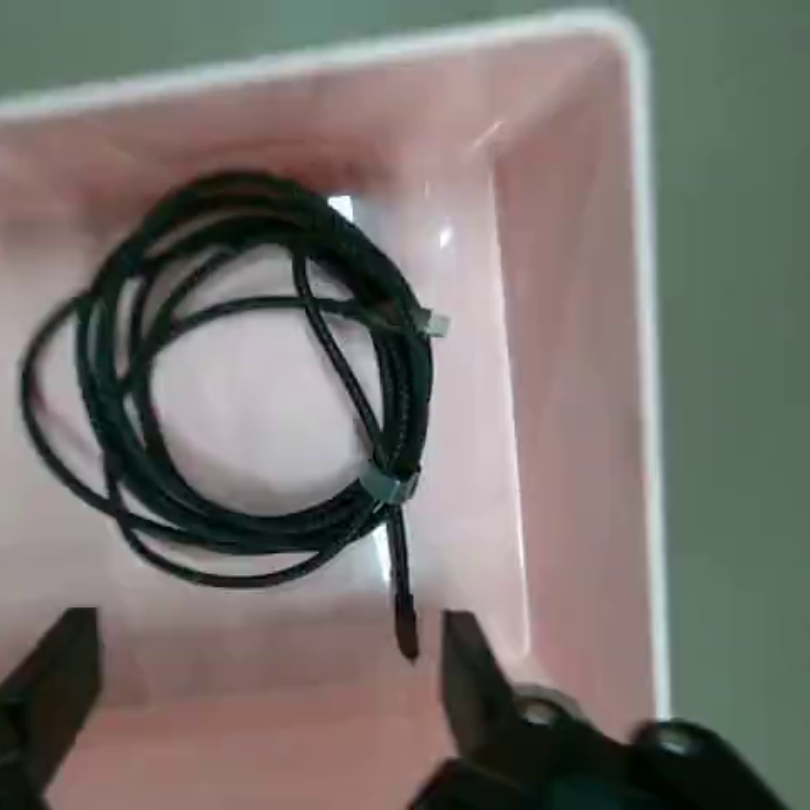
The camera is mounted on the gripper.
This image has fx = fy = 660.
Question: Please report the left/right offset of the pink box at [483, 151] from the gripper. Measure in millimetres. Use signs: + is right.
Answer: +71

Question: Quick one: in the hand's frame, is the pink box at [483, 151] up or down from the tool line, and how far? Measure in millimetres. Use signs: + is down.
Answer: -136

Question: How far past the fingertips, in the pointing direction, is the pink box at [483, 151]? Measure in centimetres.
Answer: 10.4

